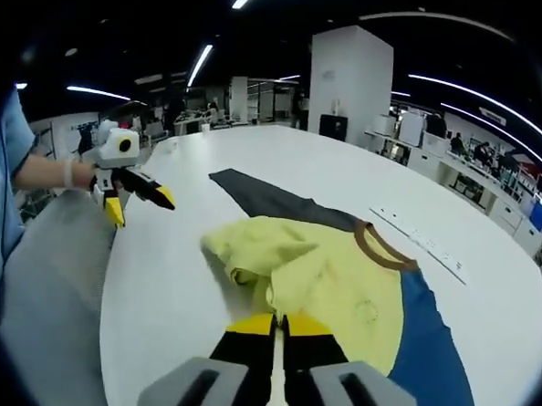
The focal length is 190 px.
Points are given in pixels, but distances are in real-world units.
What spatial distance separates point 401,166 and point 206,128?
1.448 meters

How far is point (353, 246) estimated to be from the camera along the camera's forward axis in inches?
11.62

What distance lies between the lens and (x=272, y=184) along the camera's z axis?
1.677 feet

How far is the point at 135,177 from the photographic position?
270mm

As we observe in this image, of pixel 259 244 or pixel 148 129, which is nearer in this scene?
pixel 259 244

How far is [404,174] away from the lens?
69.5 centimetres

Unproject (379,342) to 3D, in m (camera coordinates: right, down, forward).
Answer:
(0.120, 0.150, 0.145)

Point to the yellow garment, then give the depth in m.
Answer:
(329, 277), 0.239 m

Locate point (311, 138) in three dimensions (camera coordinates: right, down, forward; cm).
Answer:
(26.2, -43.0, 120.0)

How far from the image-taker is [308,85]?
305.2 cm

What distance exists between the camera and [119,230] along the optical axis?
329 millimetres

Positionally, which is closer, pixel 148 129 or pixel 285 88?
pixel 148 129

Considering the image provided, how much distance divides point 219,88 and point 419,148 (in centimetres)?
546.4

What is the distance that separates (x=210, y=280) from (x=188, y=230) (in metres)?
0.133

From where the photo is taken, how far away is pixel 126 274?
23.0cm

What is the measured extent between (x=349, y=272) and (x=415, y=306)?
0.116 metres

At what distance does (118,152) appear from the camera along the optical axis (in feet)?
0.765

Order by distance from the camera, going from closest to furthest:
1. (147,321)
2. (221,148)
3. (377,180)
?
(147,321)
(377,180)
(221,148)
